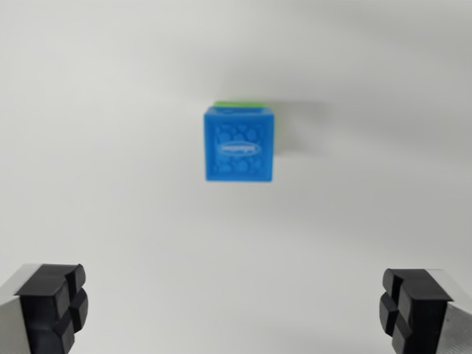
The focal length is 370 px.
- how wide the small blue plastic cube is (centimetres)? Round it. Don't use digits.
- five centimetres
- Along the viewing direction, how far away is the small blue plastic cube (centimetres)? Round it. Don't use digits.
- twenty-eight centimetres
